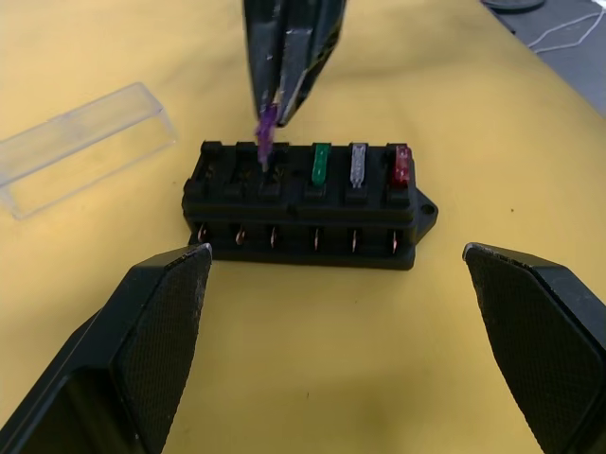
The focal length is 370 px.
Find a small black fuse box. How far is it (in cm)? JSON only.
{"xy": [337, 205], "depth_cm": 13.7}
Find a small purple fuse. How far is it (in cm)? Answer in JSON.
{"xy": [266, 127], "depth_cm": 13.5}
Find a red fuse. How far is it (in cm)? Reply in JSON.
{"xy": [401, 175], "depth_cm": 13.5}
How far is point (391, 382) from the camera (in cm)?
11.5
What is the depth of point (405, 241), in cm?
14.3
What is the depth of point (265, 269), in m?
0.151
